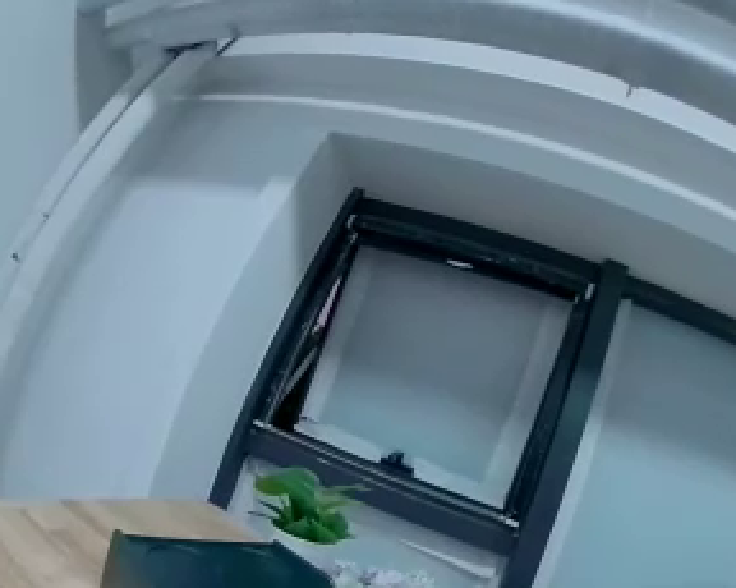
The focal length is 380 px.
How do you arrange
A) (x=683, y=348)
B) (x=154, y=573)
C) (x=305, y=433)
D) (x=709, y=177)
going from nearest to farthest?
1. (x=154, y=573)
2. (x=709, y=177)
3. (x=683, y=348)
4. (x=305, y=433)

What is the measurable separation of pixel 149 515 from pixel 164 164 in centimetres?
121.6

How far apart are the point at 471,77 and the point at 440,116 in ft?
0.52

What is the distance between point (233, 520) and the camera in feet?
2.48

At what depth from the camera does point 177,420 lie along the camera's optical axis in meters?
0.94

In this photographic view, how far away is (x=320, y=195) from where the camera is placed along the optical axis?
1.29m

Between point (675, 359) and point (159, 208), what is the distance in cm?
175.1

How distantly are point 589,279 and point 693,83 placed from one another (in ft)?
2.04

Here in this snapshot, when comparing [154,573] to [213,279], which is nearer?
[154,573]

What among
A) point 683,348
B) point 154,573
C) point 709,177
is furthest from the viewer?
point 683,348

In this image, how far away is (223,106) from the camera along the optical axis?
1.49 metres

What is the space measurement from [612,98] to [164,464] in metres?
1.48

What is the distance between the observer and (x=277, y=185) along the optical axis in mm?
1183

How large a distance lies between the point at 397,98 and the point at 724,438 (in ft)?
4.96

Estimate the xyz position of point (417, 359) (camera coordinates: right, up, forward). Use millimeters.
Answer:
(163, -215, 1289)

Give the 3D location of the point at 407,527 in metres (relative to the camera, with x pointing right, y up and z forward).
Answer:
(0.085, -0.642, 0.938)

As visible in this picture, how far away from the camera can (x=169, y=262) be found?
117.9 cm

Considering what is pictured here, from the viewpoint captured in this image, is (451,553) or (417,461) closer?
(451,553)

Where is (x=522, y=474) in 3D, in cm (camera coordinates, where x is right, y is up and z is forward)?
(41.9, -49.1, 92.4)

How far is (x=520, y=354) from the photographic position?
119.4cm

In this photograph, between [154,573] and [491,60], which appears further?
[491,60]

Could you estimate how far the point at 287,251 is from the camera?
121.9 centimetres

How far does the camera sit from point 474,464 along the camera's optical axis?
110.0cm
